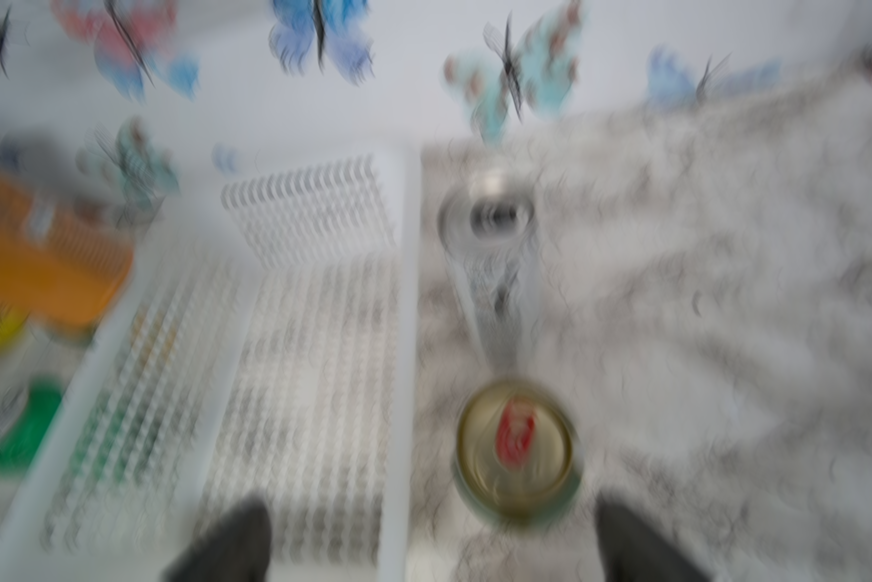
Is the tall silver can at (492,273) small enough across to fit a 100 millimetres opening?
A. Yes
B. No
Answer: A
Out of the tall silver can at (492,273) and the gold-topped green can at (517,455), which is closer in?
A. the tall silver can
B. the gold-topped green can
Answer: B
